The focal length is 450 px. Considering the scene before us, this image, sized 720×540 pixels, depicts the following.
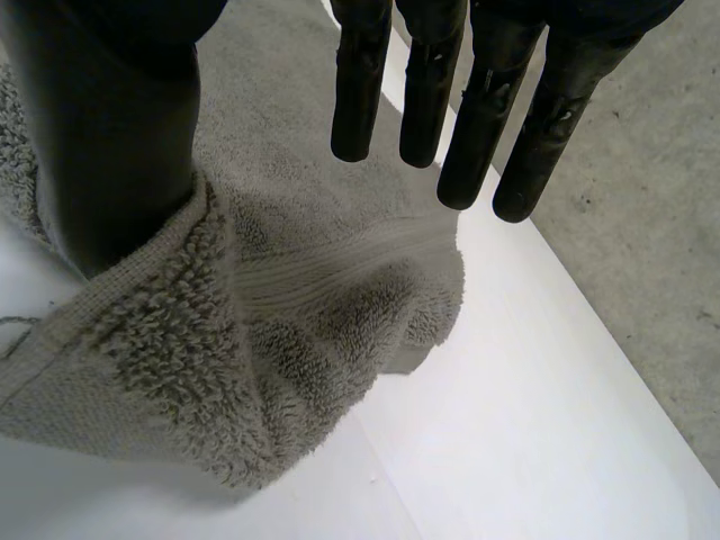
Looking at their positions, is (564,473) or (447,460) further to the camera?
(564,473)

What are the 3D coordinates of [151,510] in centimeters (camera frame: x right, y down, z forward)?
(-5.7, 6.8, 12.2)

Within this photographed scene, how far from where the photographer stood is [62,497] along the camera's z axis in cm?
11.2

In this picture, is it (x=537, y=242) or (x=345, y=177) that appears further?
(x=537, y=242)

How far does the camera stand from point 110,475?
0.120m

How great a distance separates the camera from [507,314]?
1.252 feet

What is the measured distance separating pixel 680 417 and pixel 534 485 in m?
0.466

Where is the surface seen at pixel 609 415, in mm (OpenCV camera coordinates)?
(244, 144, 424)

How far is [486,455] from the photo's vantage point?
24.7cm

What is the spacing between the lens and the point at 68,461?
11.6cm

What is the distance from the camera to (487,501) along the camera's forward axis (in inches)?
8.89

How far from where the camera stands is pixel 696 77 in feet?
1.744

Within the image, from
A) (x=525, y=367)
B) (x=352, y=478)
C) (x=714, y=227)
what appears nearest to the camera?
(x=352, y=478)

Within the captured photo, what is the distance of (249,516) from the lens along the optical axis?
5.47 inches

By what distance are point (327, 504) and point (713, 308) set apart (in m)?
0.605

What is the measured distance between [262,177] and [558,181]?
0.530 m

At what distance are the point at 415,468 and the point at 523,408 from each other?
0.137 meters

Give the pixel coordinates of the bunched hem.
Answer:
(135,326)
